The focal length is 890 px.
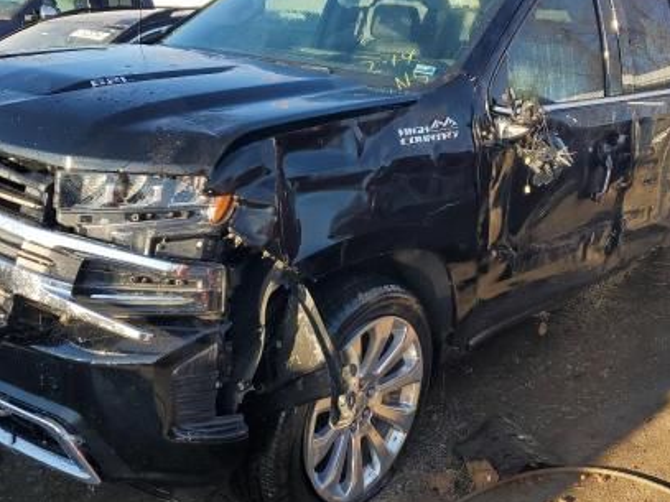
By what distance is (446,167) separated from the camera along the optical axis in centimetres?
308

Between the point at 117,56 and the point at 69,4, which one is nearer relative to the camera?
the point at 117,56

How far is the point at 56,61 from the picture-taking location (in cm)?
316

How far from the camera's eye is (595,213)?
13.3 ft

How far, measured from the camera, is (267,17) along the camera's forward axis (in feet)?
13.1

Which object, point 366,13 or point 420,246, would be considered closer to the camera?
point 420,246

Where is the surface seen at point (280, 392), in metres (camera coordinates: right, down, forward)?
(-0.16, 0.42, 2.66)

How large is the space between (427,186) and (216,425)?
3.59ft

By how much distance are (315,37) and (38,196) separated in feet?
5.56

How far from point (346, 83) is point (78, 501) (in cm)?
176

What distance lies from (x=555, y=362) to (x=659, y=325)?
1.02 metres

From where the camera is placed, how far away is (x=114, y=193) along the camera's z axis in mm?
2364

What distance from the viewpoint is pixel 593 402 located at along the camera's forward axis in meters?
4.16

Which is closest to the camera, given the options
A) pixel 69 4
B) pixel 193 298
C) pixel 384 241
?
pixel 193 298

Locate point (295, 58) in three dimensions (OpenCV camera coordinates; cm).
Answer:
(-16, -78, 361)

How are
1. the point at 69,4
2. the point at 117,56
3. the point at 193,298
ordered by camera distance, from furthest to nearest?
the point at 69,4 → the point at 117,56 → the point at 193,298

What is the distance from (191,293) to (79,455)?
55 cm

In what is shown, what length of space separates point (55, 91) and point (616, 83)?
2.59 meters

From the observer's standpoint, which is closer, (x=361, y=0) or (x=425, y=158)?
(x=425, y=158)

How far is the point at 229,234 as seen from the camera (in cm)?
237

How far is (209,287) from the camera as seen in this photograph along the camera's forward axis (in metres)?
2.35

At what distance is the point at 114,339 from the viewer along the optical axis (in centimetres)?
237

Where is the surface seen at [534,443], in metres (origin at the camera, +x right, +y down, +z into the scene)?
(0.84, 0.81, 3.74)
